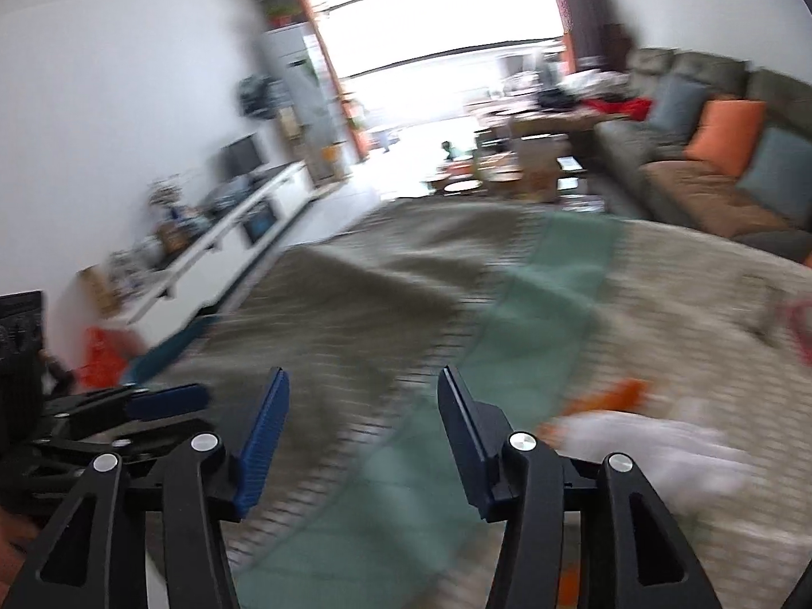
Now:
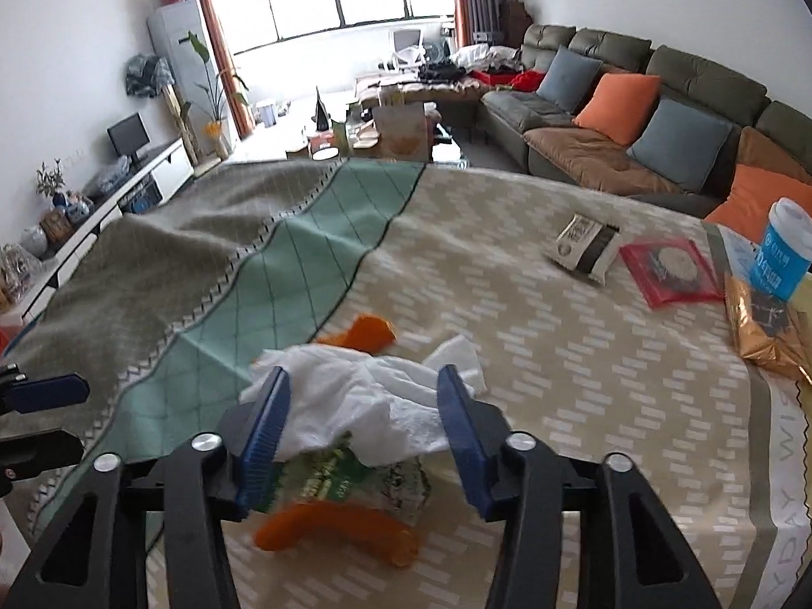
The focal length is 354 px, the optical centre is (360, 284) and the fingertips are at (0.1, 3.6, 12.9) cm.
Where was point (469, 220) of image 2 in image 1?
[673, 281]
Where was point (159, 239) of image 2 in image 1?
[355, 277]
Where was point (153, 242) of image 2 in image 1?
[347, 279]
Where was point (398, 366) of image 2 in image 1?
[678, 426]
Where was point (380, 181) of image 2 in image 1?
[584, 234]
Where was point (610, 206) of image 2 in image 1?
[770, 267]
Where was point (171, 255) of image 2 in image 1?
[375, 297]
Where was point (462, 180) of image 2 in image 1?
[659, 238]
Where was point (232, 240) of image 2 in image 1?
[449, 287]
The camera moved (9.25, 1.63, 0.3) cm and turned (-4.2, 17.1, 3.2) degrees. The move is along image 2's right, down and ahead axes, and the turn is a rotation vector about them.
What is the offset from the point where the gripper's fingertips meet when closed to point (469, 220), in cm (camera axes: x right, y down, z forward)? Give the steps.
Match in image 1: (673, 281)
Lens distortion: too large to triangulate
Depth ≈ 25.1 cm
Right of the camera ≈ 8.0 cm
Down from the camera ≈ -4.7 cm
Offset = (right, down, depth) − fingertips = (8.0, -4.7, 25.1) − (0.1, 3.6, 12.9) = (7.9, -8.3, 12.2) cm
Is that point where the fingertips would close? no
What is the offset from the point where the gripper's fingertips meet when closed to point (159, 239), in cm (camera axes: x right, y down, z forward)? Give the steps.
Match in image 1: (355, 277)
Lens distortion: too large to triangulate
Depth ≈ 28.4 cm
Right of the camera ≈ -18.5 cm
Down from the camera ≈ -4.1 cm
Offset = (right, down, depth) − fingertips = (-18.5, -4.1, 28.4) − (0.1, 3.6, 12.9) = (-18.6, -7.7, 15.5) cm
Is that point where the fingertips would close? no
